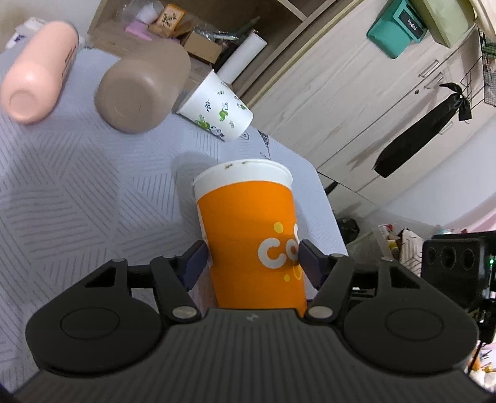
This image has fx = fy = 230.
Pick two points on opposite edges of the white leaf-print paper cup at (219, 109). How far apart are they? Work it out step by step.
Physical size ≈ 5.8 cm
Opposite edges: (202, 128), (234, 93)
Size in pixels = √((234 − 202)² + (128 − 93)²) = 47 px
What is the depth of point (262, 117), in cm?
64.6
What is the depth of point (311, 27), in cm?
48.3
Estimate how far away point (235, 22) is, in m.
0.666
